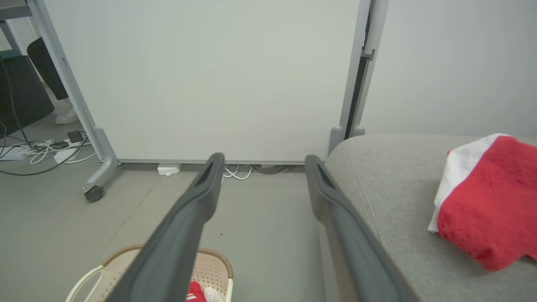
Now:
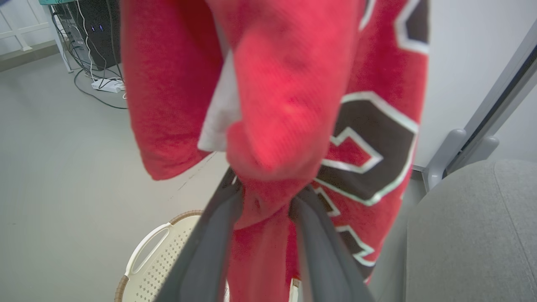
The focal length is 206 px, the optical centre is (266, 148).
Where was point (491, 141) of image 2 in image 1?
[359, 130]
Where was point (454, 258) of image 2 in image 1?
hidden
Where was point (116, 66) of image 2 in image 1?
[20, 131]
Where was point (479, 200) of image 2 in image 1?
[338, 166]
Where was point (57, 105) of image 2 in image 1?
out of view
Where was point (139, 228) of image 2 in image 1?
[70, 290]
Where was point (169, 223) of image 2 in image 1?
[101, 265]
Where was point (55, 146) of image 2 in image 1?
out of view
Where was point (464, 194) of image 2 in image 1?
[332, 166]
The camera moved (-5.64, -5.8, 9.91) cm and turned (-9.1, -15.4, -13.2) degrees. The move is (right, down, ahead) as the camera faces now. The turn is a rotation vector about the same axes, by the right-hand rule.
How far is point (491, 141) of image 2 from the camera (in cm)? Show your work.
In image 1: (359, 130)
Lens distortion: too large to triangulate
Depth: about 52.1 cm
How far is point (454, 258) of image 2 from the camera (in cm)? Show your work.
In image 1: hidden, so can't triangulate
Depth: about 27.4 cm
